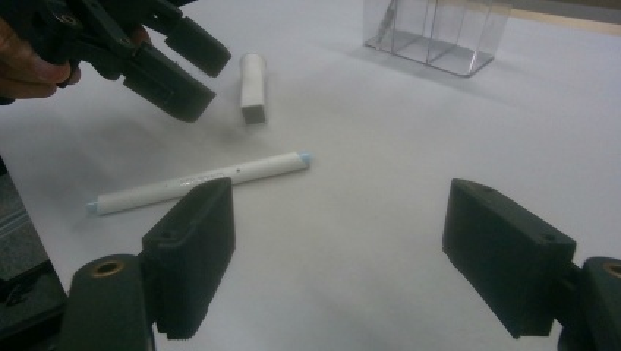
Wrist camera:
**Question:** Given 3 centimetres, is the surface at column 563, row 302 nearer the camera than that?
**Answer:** No.

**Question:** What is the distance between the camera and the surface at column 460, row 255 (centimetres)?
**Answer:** 9.1 centimetres.

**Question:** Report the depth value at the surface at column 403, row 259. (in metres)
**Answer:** 0.170 metres.

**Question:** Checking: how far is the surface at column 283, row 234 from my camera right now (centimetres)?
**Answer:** 18.7 centimetres.

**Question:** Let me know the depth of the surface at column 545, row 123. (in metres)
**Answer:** 0.240 metres.

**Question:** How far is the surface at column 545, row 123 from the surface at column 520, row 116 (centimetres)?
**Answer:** 1.7 centimetres.

